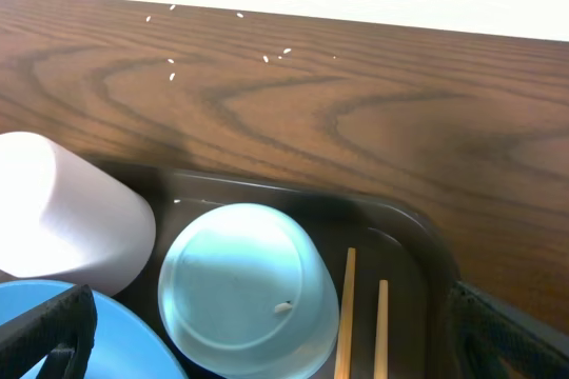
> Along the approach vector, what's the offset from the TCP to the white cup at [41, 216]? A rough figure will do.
roughly 5 centimeters
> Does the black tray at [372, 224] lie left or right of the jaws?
right
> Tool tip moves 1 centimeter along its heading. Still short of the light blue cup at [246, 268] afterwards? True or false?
true
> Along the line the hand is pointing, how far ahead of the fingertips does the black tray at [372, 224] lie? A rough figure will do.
roughly 10 centimeters
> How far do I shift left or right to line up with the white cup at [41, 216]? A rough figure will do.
left by 10 centimeters
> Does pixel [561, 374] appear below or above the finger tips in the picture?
below
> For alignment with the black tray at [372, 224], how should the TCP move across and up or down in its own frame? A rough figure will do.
right by 6 centimeters, then down by 3 centimeters
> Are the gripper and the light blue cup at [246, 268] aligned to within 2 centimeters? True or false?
true
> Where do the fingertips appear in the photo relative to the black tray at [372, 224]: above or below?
below
